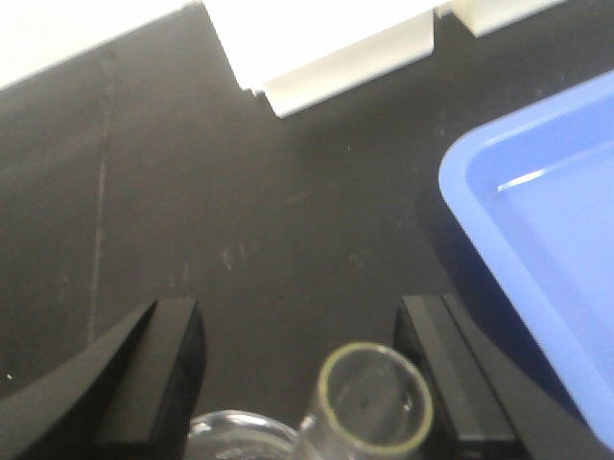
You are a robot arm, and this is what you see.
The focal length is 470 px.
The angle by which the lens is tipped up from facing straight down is 39°.
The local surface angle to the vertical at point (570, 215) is 84°.
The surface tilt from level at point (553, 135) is 67°.
